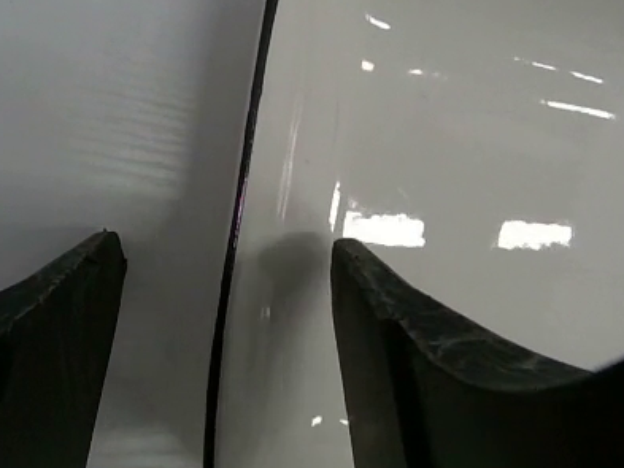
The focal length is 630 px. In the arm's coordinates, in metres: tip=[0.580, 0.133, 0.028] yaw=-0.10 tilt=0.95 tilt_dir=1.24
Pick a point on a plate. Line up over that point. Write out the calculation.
Plate: at (531, 119)
Going straight down, the gripper lands at: (211, 247)
Gap right in the picture ≈ 0.099 m
Gap up in the picture ≈ 0.036 m
Picture right, in the arm's axes = (cos(yaw), sin(yaw)) = (cos(-0.10), sin(-0.10)) = (0.995, -0.100)
Picture up, in the arm's axes = (-sin(yaw), cos(yaw)) = (0.100, 0.995)
Move = gap right × picture right + gap up × picture up = 0.099 × (0.995, -0.100) + 0.036 × (0.100, 0.995) = (0.102, 0.026) m
Goal = tip + move = (0.580, 0.133) + (0.102, 0.026) = (0.682, 0.159) m
Length of the move = √(0.102² + 0.026²) = 0.105 m
Lined up before moving (within 0.02 m)? 0.105 ≥ 0.02, so no
